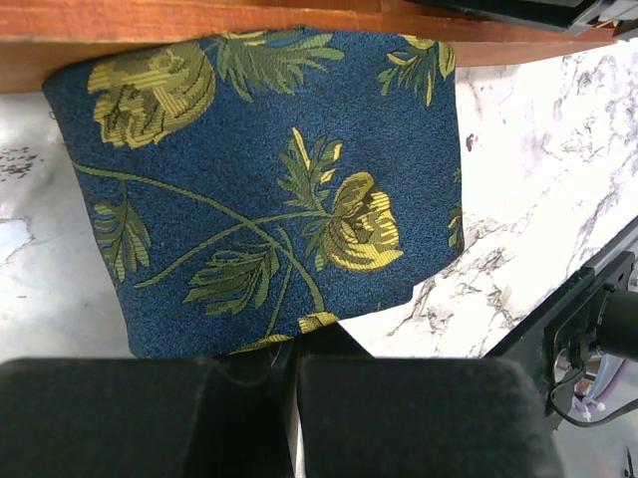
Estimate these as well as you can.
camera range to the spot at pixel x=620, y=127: 36 cm.
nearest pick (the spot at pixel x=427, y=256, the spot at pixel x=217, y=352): The spot at pixel x=217, y=352.
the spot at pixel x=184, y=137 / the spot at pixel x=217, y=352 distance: 4 cm.
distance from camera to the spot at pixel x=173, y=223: 7 cm.
